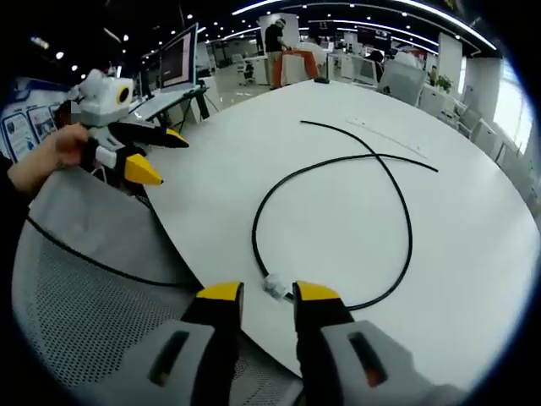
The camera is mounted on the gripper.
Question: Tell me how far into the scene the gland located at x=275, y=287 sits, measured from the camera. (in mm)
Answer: It's roughly 198 millimetres from the lens.

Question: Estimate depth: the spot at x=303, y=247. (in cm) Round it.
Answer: 25 centimetres, roughly.

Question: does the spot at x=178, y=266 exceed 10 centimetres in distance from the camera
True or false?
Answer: true

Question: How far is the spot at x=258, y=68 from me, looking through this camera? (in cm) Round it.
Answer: 322 centimetres or so.

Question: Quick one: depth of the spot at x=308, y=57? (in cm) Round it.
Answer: The spot at x=308, y=57 sits about 176 centimetres away.

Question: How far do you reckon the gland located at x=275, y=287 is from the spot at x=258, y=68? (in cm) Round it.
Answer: About 443 centimetres, straight-line.

